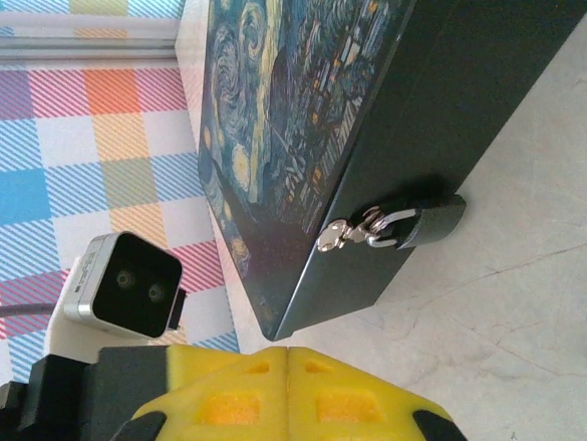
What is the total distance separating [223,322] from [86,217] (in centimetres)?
30.2

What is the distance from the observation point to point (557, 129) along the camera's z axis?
163 mm

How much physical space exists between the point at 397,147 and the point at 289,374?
0.358 ft

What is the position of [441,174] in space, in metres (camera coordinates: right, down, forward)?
(0.070, -0.022, 0.190)

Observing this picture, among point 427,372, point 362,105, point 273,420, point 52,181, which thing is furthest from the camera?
point 52,181

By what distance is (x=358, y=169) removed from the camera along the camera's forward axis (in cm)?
15.7

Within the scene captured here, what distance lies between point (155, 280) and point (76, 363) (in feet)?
0.18

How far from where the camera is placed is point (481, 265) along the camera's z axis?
0.21m

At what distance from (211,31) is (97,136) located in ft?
1.70

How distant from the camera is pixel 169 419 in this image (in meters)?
0.06

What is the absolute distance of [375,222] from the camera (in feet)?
0.62

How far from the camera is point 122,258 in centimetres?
17.4

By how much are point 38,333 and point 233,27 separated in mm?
595

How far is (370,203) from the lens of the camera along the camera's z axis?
0.18 metres

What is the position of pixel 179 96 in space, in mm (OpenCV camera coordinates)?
(-223, -241, 759)

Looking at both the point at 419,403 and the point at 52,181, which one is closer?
the point at 419,403

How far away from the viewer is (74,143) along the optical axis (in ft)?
2.19

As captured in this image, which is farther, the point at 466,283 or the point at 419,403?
the point at 466,283

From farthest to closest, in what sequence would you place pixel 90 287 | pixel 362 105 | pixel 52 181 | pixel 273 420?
pixel 52 181 > pixel 90 287 > pixel 362 105 > pixel 273 420

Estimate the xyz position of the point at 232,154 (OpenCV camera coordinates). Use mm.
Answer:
(-41, -45, 265)

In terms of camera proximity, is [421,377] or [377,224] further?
[421,377]

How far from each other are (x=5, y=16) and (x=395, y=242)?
0.71 m

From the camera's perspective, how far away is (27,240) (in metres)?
0.61
